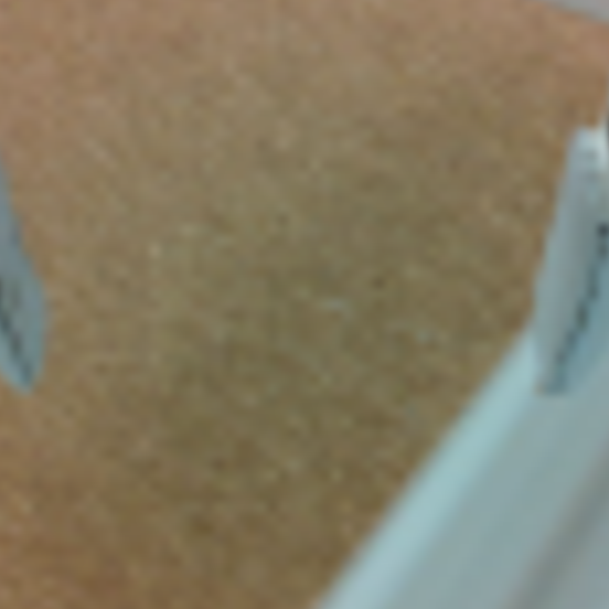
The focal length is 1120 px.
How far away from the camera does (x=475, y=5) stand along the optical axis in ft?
1.692

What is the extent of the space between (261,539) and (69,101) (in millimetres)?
221

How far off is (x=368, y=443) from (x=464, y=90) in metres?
0.180

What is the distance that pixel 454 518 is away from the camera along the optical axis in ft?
0.842

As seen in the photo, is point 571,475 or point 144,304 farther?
point 144,304

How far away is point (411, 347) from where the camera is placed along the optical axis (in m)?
0.401

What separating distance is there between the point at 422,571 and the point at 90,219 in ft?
0.776

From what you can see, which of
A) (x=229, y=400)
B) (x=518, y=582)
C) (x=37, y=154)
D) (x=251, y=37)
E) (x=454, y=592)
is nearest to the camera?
(x=454, y=592)

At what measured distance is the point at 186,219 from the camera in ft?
1.441

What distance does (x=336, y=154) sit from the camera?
460 mm

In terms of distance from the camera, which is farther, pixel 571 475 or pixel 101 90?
pixel 101 90

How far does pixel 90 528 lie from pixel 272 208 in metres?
0.149

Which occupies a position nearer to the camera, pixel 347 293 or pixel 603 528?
pixel 603 528

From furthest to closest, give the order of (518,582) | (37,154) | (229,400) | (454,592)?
(37,154) > (229,400) > (518,582) > (454,592)

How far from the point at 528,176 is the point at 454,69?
0.069m

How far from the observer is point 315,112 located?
1.559 feet

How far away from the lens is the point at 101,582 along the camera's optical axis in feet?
1.140

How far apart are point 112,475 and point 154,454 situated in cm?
1.6

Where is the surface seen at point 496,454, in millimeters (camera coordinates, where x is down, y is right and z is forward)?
(36, 46, 266)

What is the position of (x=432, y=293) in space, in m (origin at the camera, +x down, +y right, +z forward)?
(-0.004, 0.047, 0.415)

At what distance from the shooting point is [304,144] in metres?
0.464

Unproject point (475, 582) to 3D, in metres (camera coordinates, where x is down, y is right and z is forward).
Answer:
(0.075, 0.046, 0.301)

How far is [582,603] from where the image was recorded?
0.340 metres
